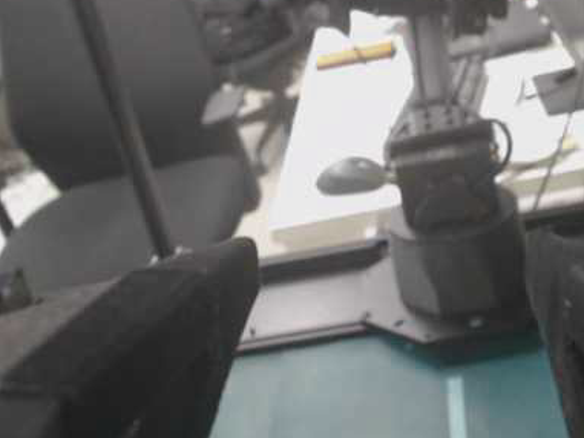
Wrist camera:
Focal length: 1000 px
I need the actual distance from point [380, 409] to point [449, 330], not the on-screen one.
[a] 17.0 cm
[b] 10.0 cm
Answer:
b
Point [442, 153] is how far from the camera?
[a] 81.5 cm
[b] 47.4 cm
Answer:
a
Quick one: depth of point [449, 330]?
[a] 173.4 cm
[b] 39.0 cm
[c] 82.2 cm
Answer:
c
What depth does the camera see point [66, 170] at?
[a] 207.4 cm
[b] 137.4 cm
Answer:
a
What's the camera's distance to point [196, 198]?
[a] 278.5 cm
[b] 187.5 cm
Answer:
b
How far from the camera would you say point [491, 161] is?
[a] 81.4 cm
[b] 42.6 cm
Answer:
a
